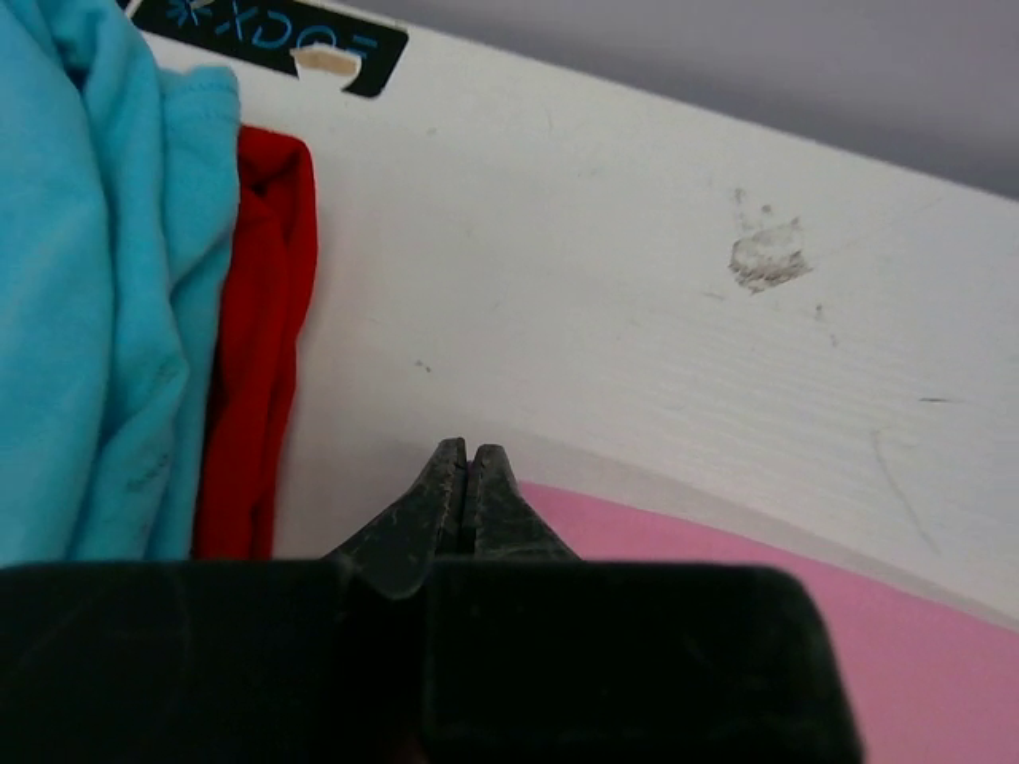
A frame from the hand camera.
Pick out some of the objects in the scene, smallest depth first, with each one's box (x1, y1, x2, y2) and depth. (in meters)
light blue towel: [0, 0, 239, 563], 0.142 m
pink cloth: [524, 485, 1019, 764], 0.176 m
red cloth: [193, 126, 317, 559], 0.179 m

